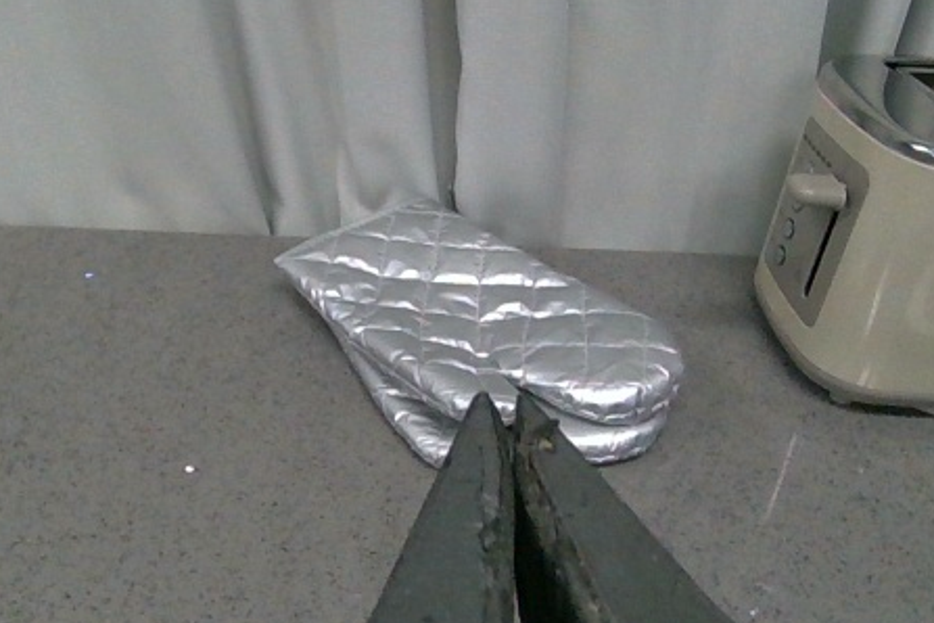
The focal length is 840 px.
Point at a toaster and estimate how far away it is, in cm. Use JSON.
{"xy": [920, 262], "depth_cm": 45.8}
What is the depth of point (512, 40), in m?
0.58
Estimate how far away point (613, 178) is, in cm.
65.8
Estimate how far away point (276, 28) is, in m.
0.60
